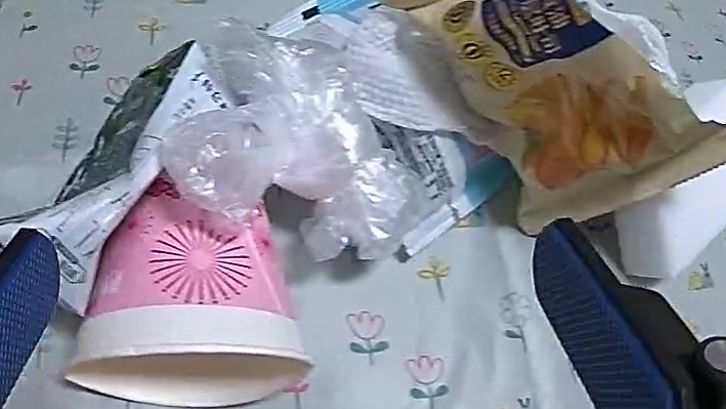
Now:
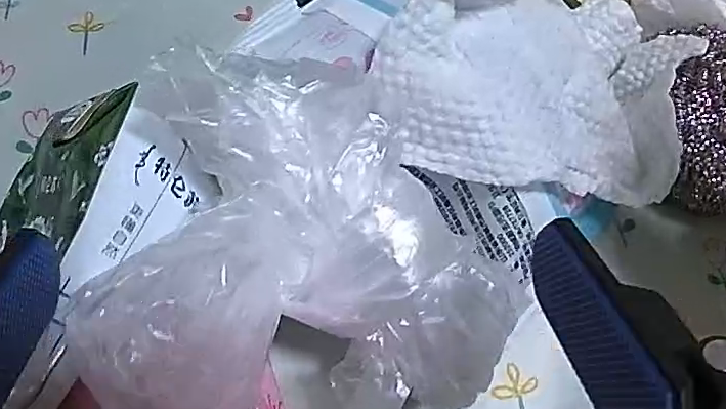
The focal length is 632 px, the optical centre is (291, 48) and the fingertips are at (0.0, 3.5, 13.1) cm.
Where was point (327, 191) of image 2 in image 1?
[310, 105]
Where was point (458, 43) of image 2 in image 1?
[402, 43]
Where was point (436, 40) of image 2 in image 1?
[387, 39]
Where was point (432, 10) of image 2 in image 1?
[386, 21]
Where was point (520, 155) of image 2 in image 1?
[436, 113]
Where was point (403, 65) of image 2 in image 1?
[365, 51]
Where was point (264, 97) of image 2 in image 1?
[279, 53]
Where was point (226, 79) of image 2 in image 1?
[260, 39]
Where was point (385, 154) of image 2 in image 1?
[345, 89]
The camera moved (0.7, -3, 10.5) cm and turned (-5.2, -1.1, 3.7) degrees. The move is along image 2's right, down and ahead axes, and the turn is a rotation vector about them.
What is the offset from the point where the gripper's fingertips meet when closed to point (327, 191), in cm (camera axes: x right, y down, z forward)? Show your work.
In image 1: (310, 105)
Lens distortion: small
Corrected for the turn = (310, 105) rotated by (5.2, 1.1, -3.7) degrees = (324, 46)
Disparity in y = 46 - 191 = -145 px
Pixels from centre = 46 - 48 = -2 px
Depth = (focal length * move down - pixels from centre * move ahead) / disparity = (632 * (-3) - (-2) * 10.5) / (-145) = (-1896 - (-21)) / (-145) = -1875 / (-145) = 12.9 cm
Right of the camera = (x - centre x) * depth / focal length = (327 - 291) * 12.9 / 632 = 0.7 cm
Down from the camera = (y - centre y) * depth / focal length = (191 - 48) * 12.9 / 632 = 2.9 cm
Offset = (right, down, depth) - fingertips = (0.7, 2.9, 12.9) - (0.0, 3.5, 13.1) = (0.7, -0.6, -0.2) cm
If I closed now, would that point be between the fingertips? yes
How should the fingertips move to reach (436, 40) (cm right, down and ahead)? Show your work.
In image 1: (387, 39)
Lens distortion: small
Corrected for the turn = (387, 39) rotated by (5.2, 1.1, -3.7) degrees = (397, -25)
Disparity in y = -25 - 40 = -65 px
Pixels from centre = -25 - 48 = -73 px
Depth = (focal length * move down - pixels from centre * move ahead) / disparity = (632 * (-3) - (-73) * 10.5) / (-65) = (-1896 - (-766.5)) / (-65) = -1129.5 / (-65) = 17.4 cm
Right of the camera = (x - centre x) * depth / focal length = (436 - 291) * 17.4 / 632 = 4.0 cm
Down from the camera = (y - centre y) * depth / focal length = (40 - 48) * 17.4 / 632 = -0.2 cm
Offset = (right, down, depth) - fingertips = (4.0, -0.2, 17.4) - (0.0, 3.5, 13.1) = (4.0, -3.7, 4.3) cm
If I closed now, would that point be between the fingertips? no
